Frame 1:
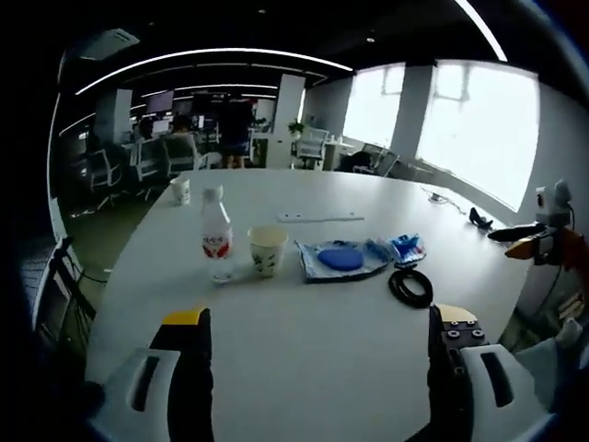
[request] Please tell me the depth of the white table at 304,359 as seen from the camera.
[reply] 22.6 centimetres
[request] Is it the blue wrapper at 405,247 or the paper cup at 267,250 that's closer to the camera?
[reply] the paper cup
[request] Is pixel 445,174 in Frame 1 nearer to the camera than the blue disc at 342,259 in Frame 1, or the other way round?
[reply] the blue disc at 342,259 in Frame 1
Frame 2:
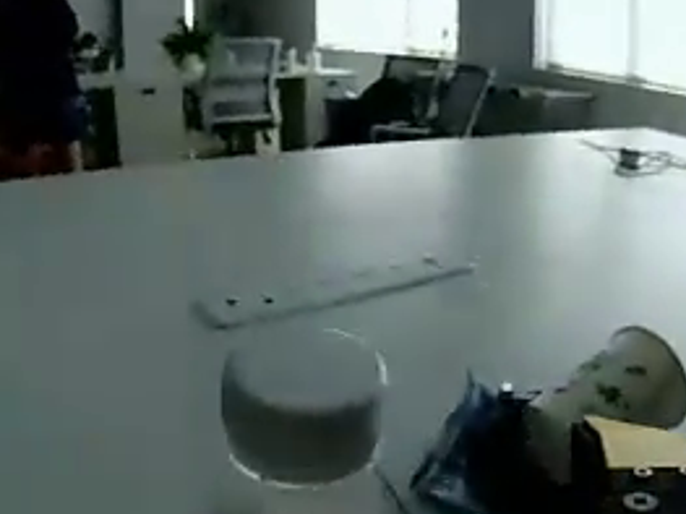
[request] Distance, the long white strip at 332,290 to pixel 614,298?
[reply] 29.7 centimetres
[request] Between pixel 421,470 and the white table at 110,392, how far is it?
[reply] 21.4 centimetres
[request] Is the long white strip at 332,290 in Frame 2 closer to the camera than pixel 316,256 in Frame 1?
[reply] no
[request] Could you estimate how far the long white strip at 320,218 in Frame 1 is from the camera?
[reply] 60.1 centimetres
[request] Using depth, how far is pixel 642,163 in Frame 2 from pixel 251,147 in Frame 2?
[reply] 259.2 centimetres
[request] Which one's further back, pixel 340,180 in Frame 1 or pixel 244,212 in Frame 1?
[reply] pixel 340,180 in Frame 1
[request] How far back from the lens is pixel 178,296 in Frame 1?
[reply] 26.6 centimetres
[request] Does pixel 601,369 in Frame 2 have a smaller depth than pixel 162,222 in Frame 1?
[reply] yes
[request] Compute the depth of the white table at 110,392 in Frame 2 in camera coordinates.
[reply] 35.4 centimetres
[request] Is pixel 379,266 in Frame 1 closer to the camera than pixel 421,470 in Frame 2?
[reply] no
